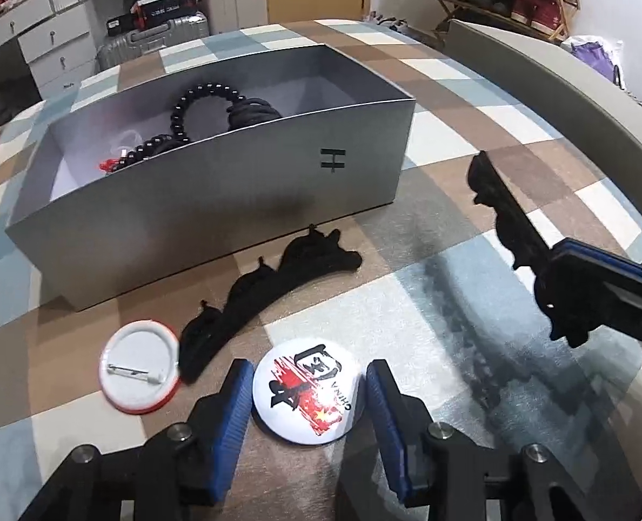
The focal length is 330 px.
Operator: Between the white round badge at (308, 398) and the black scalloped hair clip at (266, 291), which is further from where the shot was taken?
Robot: black scalloped hair clip
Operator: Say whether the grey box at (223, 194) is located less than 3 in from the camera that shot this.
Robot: No.
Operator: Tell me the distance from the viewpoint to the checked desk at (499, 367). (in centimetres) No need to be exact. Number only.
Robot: 13
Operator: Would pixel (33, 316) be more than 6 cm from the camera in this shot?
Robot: Yes.
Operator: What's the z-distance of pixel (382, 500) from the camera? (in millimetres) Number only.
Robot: 96
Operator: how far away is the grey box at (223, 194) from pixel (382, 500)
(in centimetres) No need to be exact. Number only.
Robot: 13
